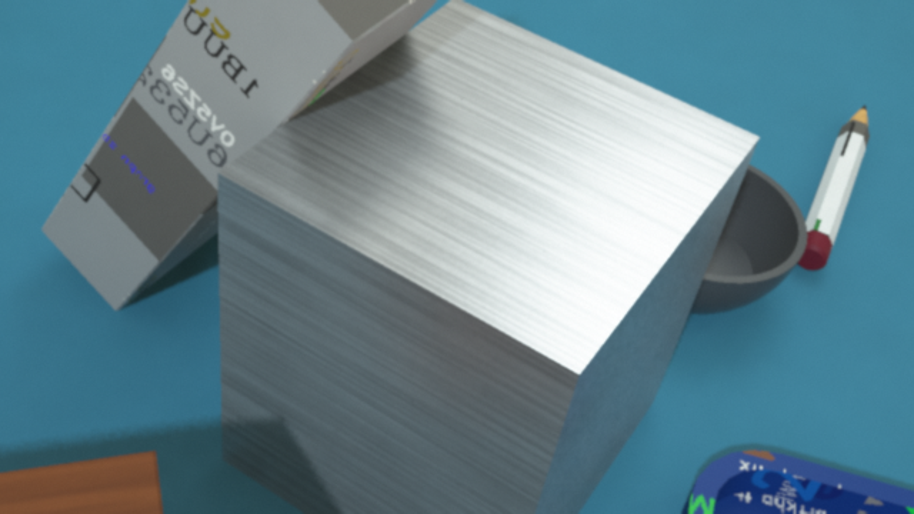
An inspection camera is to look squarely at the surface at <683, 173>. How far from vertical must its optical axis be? Around 0 degrees.
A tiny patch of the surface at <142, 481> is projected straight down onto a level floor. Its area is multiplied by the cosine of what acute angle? Around 0 degrees.
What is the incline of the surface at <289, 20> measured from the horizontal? Around 90 degrees.
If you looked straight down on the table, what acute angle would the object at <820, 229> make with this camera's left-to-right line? Around 65 degrees.
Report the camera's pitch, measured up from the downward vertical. Around 46 degrees.
